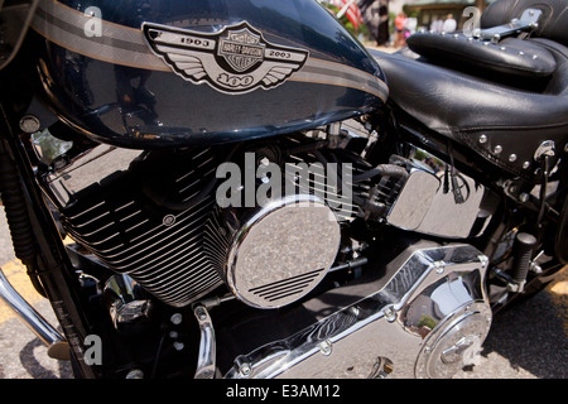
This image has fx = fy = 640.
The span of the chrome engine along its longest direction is 660mm.
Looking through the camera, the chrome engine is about 886mm away.
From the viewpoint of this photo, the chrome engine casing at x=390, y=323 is 1004mm away.
